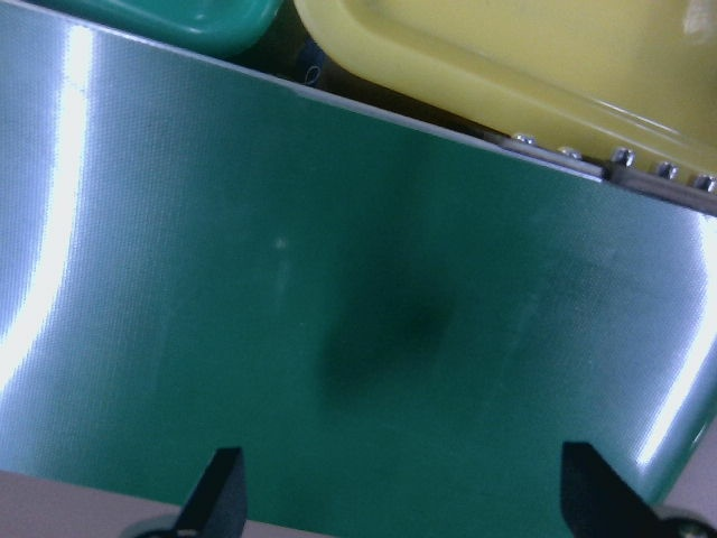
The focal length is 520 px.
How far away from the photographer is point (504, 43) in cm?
20.2

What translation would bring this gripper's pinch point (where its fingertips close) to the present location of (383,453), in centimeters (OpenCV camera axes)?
(-0.4, 0.9, 2.7)

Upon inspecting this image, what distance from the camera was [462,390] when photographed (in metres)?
0.177

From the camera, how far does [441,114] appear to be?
19.0 centimetres

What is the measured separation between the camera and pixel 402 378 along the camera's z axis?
0.175m

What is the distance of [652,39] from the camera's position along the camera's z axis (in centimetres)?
20.4

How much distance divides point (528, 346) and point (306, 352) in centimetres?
7.3

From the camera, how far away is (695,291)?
16.4 centimetres

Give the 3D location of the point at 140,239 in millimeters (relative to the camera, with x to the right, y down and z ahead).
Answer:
(-65, -9, 154)

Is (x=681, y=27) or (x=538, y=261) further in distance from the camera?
(x=681, y=27)

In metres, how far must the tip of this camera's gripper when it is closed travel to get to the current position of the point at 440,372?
0.031

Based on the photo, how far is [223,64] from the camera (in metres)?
0.140

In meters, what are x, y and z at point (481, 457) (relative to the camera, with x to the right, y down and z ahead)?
(0.044, 0.068, 0.189)

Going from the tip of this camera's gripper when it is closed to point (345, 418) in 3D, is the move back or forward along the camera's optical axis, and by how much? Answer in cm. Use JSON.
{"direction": "forward", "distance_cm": 2.1}

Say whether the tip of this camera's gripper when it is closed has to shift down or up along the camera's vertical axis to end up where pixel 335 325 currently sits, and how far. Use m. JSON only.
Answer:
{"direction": "up", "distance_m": 0.039}

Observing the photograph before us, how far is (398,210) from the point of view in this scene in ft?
0.509

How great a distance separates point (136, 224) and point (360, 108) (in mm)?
73

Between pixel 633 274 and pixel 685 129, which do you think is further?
pixel 685 129

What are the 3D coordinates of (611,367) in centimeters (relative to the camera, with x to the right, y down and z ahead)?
(8.3, 3.3, 17.3)

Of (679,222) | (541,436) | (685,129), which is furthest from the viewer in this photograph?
(685,129)

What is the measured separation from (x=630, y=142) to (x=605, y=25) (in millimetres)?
50

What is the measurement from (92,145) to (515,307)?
0.134m

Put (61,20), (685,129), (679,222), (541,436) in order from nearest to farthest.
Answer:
(61,20) → (679,222) → (541,436) → (685,129)

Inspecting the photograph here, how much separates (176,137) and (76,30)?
3.5cm

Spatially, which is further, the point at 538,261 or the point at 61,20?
the point at 538,261

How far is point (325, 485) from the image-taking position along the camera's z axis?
0.192 meters

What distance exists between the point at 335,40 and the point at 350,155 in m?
0.050
